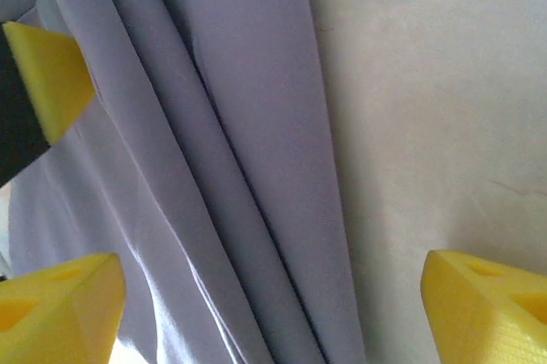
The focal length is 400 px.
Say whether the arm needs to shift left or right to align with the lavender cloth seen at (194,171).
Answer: left
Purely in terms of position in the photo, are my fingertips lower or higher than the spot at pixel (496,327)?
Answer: higher
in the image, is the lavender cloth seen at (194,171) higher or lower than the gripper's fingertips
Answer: higher
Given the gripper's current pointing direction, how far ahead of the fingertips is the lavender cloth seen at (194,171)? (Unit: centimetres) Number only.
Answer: 3.7
